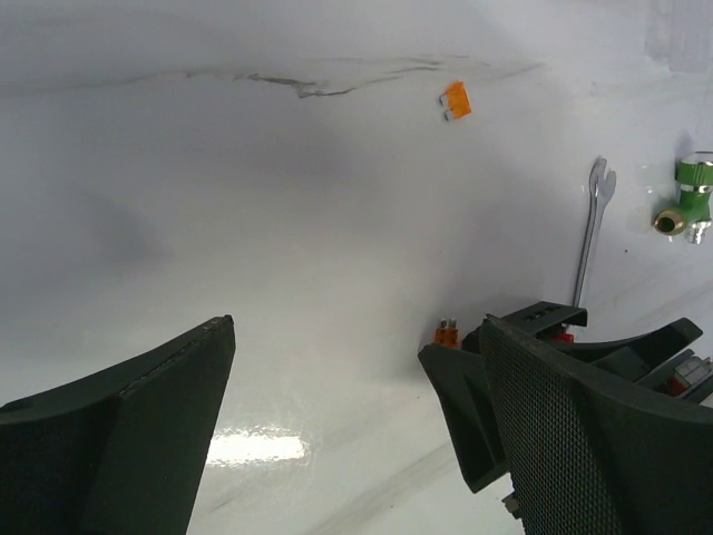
- fingertip-to-silver wrench lateral offset: Right by 0.213 m.
- the silver wrench approach-axis distance ahead of gripper: 0.205 m.
